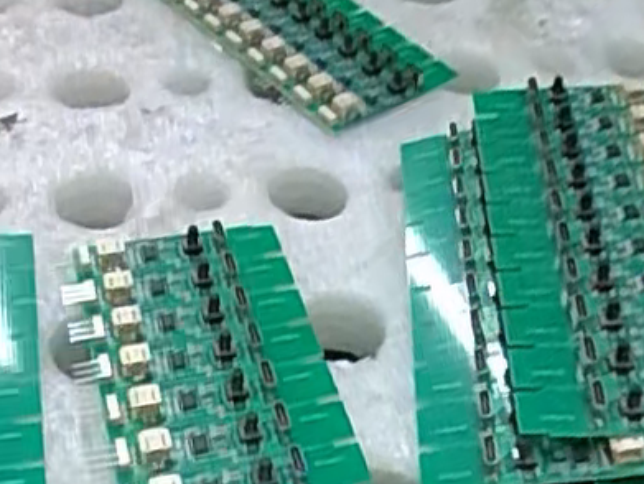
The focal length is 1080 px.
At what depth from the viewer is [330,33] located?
420 mm

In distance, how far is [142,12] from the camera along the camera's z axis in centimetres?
43.1

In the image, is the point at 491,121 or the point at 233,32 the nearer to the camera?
the point at 491,121

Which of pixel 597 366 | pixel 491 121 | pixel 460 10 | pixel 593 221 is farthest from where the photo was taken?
pixel 460 10

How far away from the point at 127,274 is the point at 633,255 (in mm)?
145

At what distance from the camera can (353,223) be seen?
352 mm

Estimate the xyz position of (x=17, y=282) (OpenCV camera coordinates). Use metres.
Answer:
(-0.089, 0.012, 0.313)

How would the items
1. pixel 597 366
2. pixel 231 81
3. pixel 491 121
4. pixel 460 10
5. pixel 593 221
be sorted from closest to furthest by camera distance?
pixel 597 366 < pixel 593 221 < pixel 491 121 < pixel 231 81 < pixel 460 10

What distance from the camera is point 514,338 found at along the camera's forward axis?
29.5cm

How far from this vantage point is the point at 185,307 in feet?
1.026

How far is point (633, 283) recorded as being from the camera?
0.302 m

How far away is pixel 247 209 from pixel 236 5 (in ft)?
0.385

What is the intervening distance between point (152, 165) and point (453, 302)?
113 millimetres

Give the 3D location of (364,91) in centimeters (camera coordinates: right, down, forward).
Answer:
(1.6, -5.6, 39.8)

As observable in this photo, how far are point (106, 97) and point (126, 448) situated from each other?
157mm

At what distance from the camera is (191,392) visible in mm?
292

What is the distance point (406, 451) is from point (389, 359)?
0.103ft

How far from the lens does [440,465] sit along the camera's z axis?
28.3 centimetres

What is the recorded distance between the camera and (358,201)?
36.0cm

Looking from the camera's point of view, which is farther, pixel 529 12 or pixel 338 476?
pixel 529 12

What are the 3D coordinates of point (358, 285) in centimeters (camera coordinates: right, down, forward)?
(1.1, 1.3, 33.0)

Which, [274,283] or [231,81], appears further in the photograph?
[231,81]

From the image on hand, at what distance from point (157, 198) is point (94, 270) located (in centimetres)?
4.2
